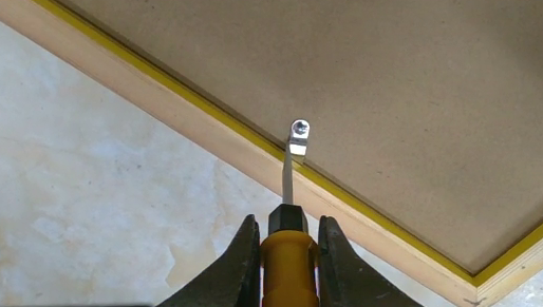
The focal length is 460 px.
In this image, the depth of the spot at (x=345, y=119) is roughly 19 centimetres.
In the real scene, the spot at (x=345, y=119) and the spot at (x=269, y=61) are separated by 4 centimetres, point to point.
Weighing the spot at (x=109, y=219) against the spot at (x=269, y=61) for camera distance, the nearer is the spot at (x=269, y=61).
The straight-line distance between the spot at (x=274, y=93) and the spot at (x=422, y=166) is 7 centimetres.
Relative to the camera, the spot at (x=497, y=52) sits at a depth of 17 centimetres.
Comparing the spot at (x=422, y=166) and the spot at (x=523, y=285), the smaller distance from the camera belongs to the spot at (x=422, y=166).
